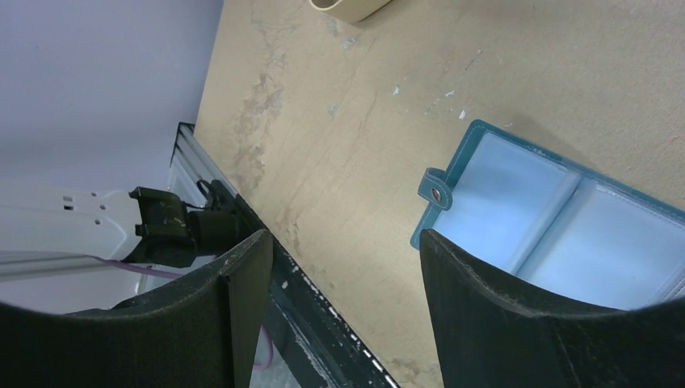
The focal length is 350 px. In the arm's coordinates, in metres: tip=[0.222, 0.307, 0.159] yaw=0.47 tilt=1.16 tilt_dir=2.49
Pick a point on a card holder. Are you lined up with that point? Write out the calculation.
Card holder: pixel (540, 216)
Spot straight below the gripper: (485, 230)
Offset right in the picture ≈ 0.036 m
Offset up in the picture ≈ 0.010 m
Picture right, in the arm's axes = (cos(yaw), sin(yaw)) = (cos(0.47), sin(0.47)) = (0.892, 0.453)
Picture up, in the arm's axes = (-sin(yaw), cos(yaw)) = (-0.453, 0.892)
Move = offset right × picture right + offset up × picture up = 0.036 × (0.892, 0.453) + 0.010 × (-0.453, 0.892) = (0.028, 0.025) m
New position = tip + move = (0.222, 0.307) + (0.028, 0.025) = (0.250, 0.332) m
Length of the move = √(0.028² + 0.025²) = 0.038 m
Lined up (within 0.02 m)? 0.038 ≥ 0.02, so no
